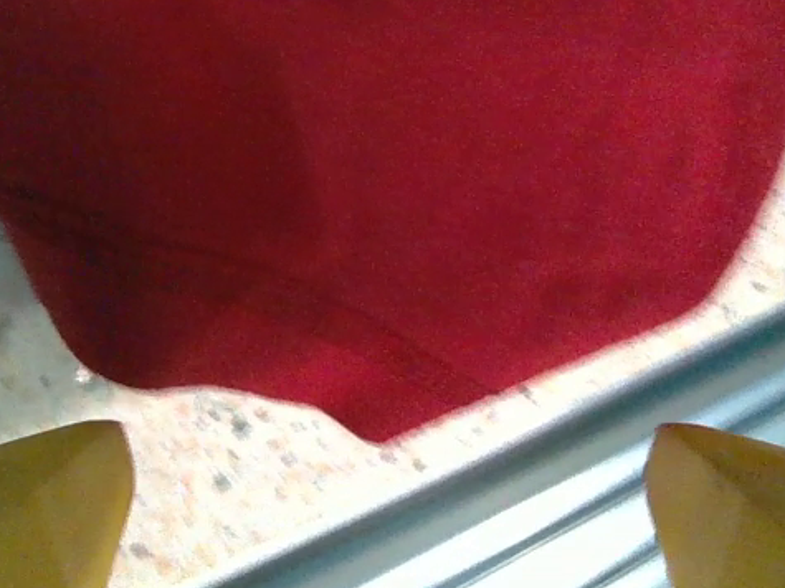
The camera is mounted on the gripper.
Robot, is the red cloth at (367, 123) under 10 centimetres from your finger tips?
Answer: Yes.
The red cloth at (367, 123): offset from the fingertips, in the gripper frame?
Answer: 0.4 centimetres left, 3.4 centimetres up and 5.0 centimetres forward.
